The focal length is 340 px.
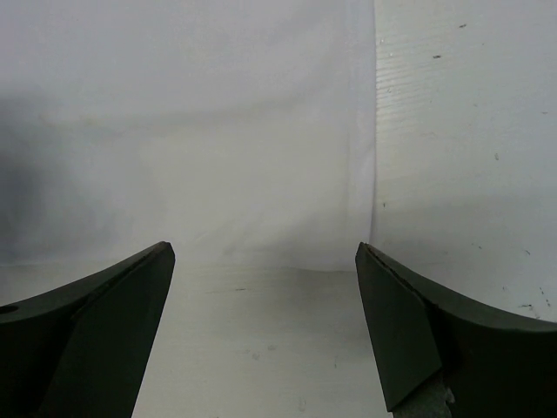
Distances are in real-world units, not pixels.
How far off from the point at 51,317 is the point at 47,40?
27.3cm

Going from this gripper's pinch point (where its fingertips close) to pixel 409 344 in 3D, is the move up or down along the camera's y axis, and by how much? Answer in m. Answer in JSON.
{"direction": "down", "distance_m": 0.019}

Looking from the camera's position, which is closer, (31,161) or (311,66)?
(311,66)

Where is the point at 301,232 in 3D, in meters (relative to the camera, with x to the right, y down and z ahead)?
(0.016, 0.013, 0.245)

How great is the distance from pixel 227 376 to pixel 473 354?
250mm

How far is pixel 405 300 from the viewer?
0.309 ft

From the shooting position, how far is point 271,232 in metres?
0.25

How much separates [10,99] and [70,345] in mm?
282

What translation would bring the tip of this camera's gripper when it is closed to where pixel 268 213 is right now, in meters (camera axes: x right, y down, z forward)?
(-0.001, -0.017, 0.098)

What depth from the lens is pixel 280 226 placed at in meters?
0.25

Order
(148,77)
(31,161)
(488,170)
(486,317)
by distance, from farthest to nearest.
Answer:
(31,161) → (148,77) → (488,170) → (486,317)

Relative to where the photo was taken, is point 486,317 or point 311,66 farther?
point 311,66

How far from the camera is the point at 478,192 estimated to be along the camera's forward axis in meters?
0.22

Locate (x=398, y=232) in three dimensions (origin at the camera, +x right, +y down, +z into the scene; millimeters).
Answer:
(82, 13, 233)

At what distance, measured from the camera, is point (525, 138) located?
0.21 m

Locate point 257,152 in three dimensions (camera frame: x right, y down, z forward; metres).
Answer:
(-0.015, -0.043, 0.241)

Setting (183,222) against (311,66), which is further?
(183,222)

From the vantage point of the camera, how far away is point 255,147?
0.24 metres

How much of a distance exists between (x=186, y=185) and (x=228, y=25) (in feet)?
0.38

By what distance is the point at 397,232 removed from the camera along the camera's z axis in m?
0.23

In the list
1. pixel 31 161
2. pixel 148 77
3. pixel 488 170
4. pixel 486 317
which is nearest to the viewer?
pixel 486 317

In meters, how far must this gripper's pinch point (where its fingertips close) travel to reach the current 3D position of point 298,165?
0.10

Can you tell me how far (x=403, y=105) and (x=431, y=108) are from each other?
1.7 cm

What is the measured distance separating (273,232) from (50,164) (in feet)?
0.62

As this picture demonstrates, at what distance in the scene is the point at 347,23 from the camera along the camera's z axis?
0.22 metres

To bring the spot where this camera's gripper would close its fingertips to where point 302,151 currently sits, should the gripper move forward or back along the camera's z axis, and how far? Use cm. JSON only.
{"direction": "forward", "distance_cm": 8.6}

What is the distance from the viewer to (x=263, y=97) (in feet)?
0.77
